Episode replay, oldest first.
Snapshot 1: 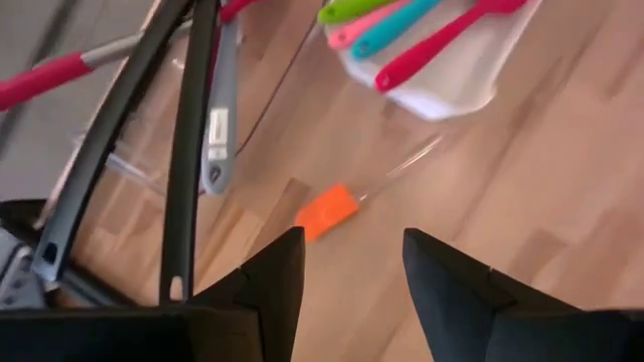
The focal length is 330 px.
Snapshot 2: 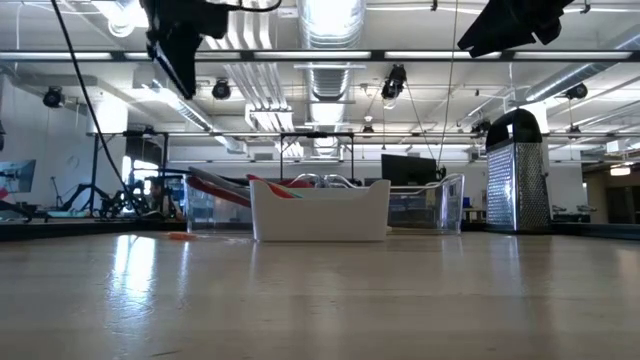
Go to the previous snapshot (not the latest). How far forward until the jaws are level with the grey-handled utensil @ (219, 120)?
0.130m
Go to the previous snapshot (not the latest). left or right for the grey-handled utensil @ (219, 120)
left
